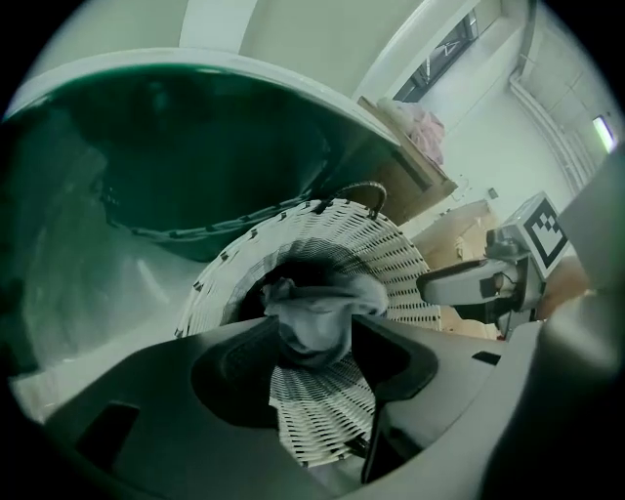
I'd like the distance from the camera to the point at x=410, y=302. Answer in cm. 35.3 centimeters
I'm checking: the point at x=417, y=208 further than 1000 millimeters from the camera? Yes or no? No
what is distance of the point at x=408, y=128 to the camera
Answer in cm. 41.6 centimeters
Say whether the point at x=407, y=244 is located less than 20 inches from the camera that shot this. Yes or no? Yes
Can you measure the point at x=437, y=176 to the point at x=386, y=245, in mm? 333 millimeters
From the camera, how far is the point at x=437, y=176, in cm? 37.6 centimeters
